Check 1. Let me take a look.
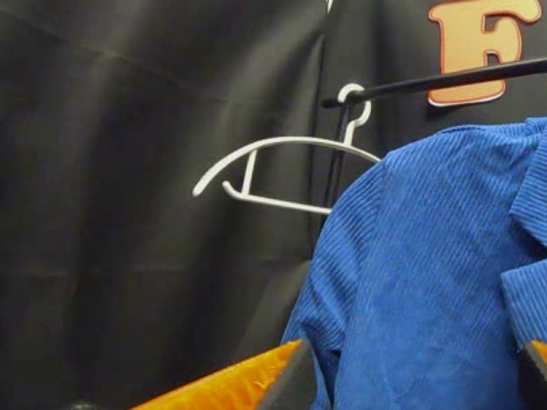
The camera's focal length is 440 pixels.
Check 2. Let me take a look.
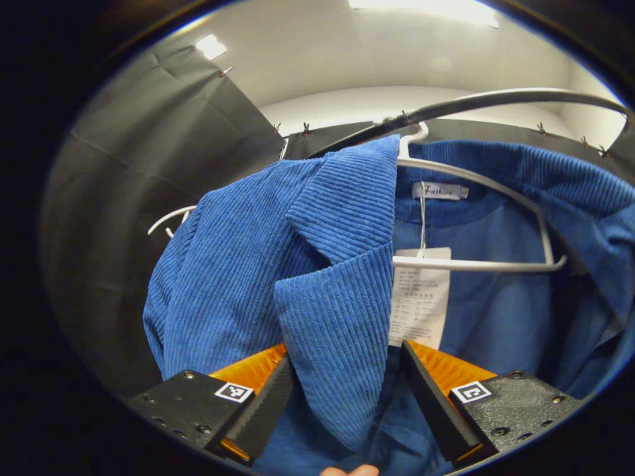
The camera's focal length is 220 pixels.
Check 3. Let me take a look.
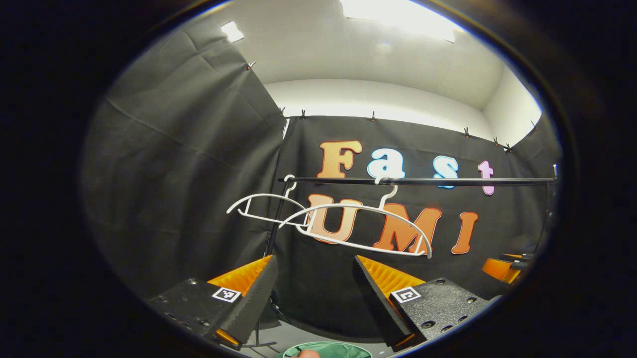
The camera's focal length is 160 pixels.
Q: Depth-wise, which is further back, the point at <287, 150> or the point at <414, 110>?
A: point at <414, 110>
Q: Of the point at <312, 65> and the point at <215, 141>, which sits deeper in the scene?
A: point at <312, 65>
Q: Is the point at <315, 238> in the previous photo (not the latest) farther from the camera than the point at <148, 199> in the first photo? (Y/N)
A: N
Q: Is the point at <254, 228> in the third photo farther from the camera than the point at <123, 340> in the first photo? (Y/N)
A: Y
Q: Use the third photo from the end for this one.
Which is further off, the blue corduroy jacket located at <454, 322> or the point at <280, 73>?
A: point at <280, 73>
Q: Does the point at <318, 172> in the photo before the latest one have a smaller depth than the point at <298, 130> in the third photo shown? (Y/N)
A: Y
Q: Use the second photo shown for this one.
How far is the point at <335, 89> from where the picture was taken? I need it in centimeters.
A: 187.5
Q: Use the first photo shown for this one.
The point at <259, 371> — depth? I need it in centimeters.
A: 13.9
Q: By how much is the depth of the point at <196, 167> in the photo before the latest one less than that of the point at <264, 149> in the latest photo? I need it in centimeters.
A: 34.1
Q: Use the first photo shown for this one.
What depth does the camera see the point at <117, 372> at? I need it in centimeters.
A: 67.8
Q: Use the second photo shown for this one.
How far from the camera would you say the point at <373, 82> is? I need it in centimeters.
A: 166.1
